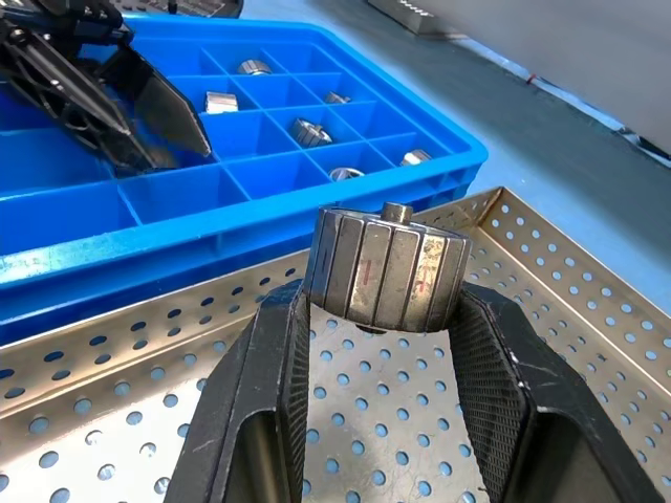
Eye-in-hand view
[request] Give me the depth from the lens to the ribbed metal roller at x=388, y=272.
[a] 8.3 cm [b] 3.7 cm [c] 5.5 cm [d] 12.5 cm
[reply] [a]
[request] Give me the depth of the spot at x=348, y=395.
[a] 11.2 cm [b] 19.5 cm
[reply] [b]
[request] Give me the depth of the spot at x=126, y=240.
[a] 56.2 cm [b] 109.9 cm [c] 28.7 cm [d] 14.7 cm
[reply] [d]
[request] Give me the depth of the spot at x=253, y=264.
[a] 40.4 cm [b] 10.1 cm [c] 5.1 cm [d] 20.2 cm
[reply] [d]
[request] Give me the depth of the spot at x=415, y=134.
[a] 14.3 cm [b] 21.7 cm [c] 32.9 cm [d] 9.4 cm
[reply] [c]
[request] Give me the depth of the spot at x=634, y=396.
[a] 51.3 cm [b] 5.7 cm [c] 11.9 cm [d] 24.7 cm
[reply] [d]
